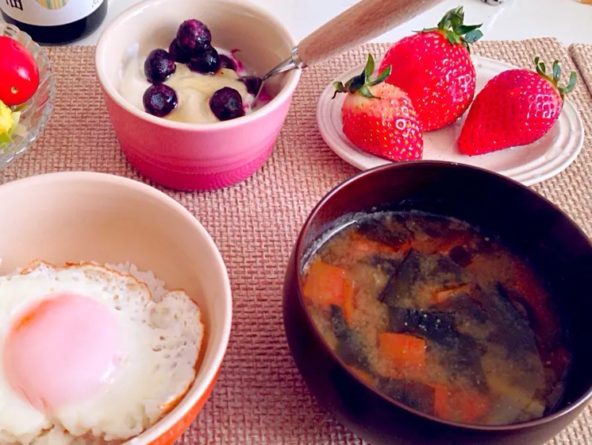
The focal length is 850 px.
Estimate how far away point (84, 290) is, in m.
0.313
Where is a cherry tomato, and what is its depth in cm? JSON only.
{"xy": [6, 69], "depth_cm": 36.0}
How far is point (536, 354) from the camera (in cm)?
28.7
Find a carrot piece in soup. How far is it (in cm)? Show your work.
Location: (459, 404)
Endpoints: (433, 400), (490, 408)
Span in pixels = √((490 − 433)² + (408 − 400)²) = 58 px
Physical span ≈ 1.9 cm
Depth = focal length × physical span ÷ span in pixels = 850 × 1.9 ÷ 58 = 27.8 cm
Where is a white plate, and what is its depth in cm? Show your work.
Location: (445, 140)
Endpoints: (317, 121), (581, 147)
Span in pixels = √((581 − 317)² + (147 − 121)²) = 265 px
Physical span ≈ 11.5 cm
Depth = focal length × physical span ÷ span in pixels = 850 × 11.5 ÷ 265 = 36.9 cm
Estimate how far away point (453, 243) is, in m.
0.313
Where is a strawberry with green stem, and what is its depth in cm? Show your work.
Location: (436, 70)
Endpoints: (426, 130), (448, 11)
Span in pixels = √((448 − 426)² + (130 − 11)²) = 121 px
Physical span ≈ 5.2 cm
Depth = focal length × physical span ÷ span in pixels = 850 × 5.2 ÷ 121 = 36.5 cm
